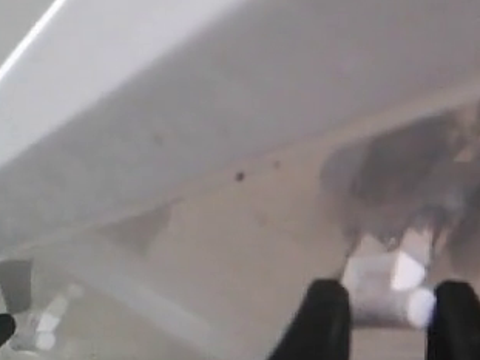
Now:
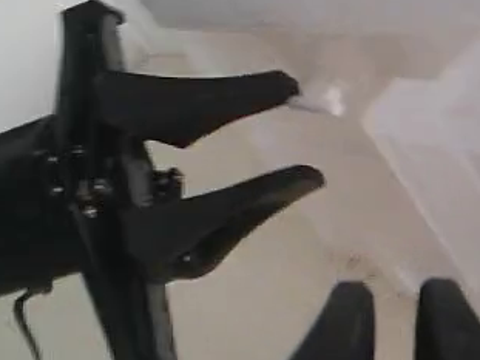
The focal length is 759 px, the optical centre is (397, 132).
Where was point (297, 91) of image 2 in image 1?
[3, 326]
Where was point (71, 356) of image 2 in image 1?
out of view
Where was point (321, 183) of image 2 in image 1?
out of view
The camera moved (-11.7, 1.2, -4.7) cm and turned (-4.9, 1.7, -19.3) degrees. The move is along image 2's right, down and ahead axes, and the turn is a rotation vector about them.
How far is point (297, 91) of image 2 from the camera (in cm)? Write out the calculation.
Match in image 1: (3, 326)
Lens distortion: too large to triangulate
Depth ≈ 31.9 cm
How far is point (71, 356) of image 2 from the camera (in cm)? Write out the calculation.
Match in image 1: out of view, so can't triangulate
Depth ≈ 58.4 cm
